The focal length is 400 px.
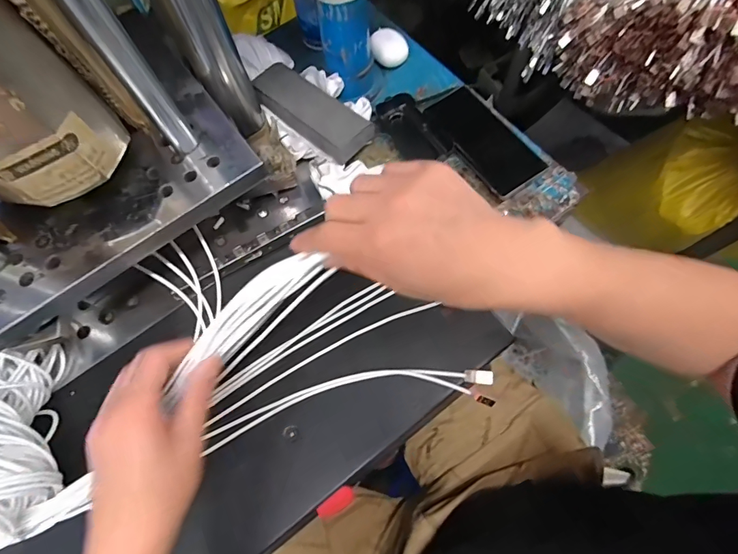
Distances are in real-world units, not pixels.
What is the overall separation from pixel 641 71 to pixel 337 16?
0.43m

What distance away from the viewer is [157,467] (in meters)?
0.26

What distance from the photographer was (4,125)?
25.7 cm

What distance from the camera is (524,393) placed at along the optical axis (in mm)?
546

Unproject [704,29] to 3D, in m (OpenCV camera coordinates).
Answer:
(0.397, -0.292, 0.474)

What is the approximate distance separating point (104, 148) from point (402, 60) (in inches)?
15.27

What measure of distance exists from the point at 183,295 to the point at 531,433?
0.46 meters

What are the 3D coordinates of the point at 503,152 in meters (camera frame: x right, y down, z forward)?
(0.169, -0.157, 0.505)

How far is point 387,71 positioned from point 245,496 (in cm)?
56.0

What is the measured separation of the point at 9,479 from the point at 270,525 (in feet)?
0.83

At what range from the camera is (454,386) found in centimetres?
40.6

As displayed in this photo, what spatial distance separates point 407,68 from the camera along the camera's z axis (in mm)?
548

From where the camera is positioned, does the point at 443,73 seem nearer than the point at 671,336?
No

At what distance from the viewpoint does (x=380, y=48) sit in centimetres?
52.7

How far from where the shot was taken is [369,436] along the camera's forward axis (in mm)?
561

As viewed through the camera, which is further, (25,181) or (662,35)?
(662,35)

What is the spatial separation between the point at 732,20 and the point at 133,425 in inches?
28.74

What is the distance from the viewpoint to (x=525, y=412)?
0.53 meters

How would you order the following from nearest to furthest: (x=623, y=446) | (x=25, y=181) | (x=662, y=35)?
(x=25, y=181) → (x=662, y=35) → (x=623, y=446)

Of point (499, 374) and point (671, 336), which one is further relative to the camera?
point (499, 374)

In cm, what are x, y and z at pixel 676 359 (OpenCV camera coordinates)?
(23.5, 6.3, 30.7)

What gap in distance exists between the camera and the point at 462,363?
58.8 cm

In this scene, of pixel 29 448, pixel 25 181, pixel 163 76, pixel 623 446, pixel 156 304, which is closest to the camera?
pixel 25 181
